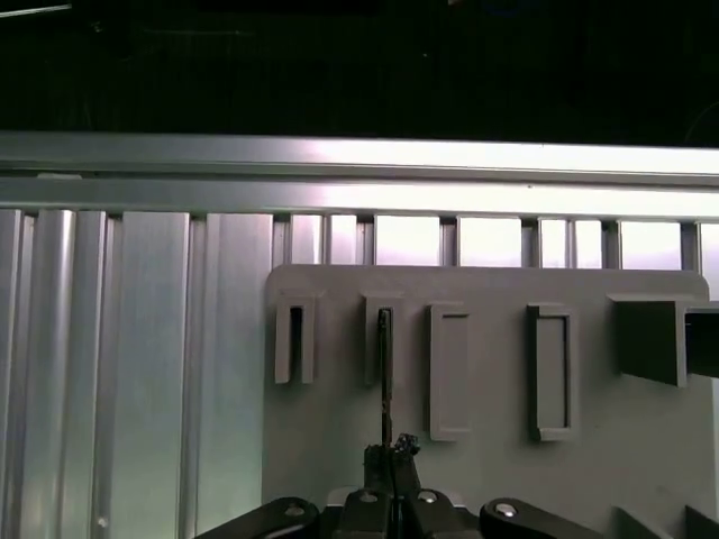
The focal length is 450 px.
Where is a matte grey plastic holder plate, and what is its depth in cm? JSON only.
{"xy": [522, 409], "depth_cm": 20.2}
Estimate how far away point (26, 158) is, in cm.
20.6
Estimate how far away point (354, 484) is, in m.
0.196
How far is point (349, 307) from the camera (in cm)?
20.2
